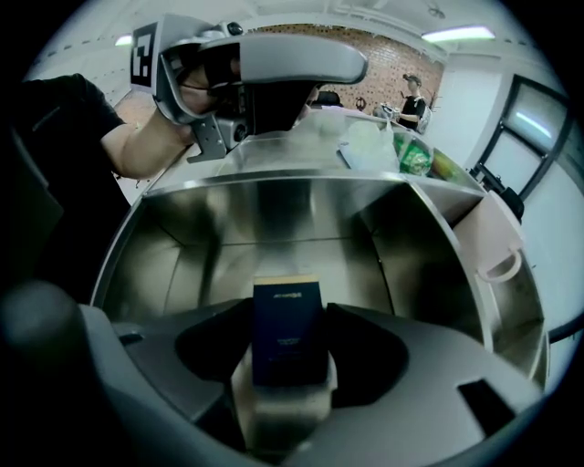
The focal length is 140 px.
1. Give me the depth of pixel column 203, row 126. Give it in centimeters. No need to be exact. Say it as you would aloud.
Nine centimetres
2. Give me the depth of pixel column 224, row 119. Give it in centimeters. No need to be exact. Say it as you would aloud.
Nine centimetres
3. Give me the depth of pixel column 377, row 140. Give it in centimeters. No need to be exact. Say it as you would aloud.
Twenty centimetres
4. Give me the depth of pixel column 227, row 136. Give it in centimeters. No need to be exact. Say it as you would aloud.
Ten centimetres
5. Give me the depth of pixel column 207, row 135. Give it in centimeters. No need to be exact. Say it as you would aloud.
Ten centimetres
